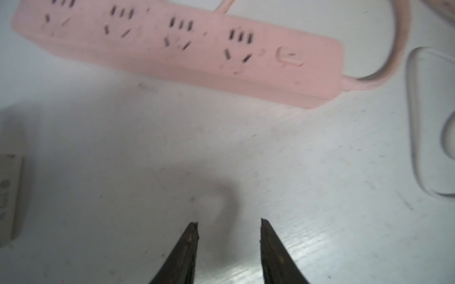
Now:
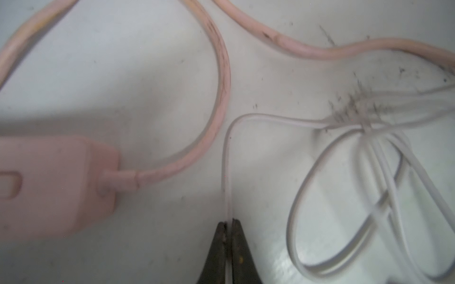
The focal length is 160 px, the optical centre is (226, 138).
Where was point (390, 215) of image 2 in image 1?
out of view
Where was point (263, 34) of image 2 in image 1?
out of view
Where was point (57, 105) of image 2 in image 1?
[282, 22]
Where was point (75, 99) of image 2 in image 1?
[295, 21]
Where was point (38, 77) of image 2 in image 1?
out of view
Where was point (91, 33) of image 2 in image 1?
out of view
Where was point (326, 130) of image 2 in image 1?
out of view
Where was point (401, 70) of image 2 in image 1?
out of view
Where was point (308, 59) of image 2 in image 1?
out of view
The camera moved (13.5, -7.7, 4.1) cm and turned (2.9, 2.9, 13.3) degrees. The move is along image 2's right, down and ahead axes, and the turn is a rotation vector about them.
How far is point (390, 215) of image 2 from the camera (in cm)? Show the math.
In image 1: out of view, so can't triangulate
Depth by eye ≈ 10.3 cm
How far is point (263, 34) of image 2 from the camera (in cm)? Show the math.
In image 1: out of view, so can't triangulate
Depth by eye ≈ 12.1 cm
